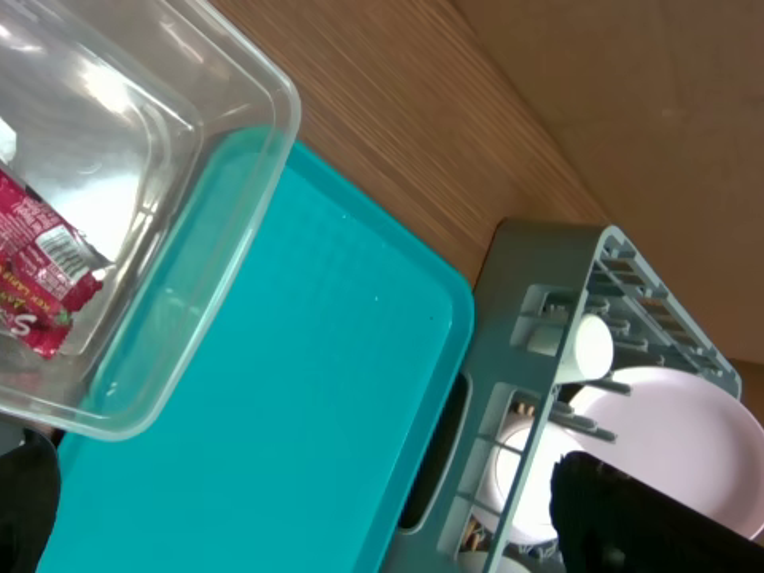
fingers to the teal tray located at (258, 484) forward along the tool axis = 21.1 cm
gripper advance to level with the red wrapper located at (24, 252) = 17.1 cm
the red wrapper located at (24, 252) left-right offset relative to the gripper = left: 14.4 cm
the teal tray located at (258, 484) lateral side relative to the gripper = left
Tool tip up/down in camera frame to the teal tray located at (258, 484) = down
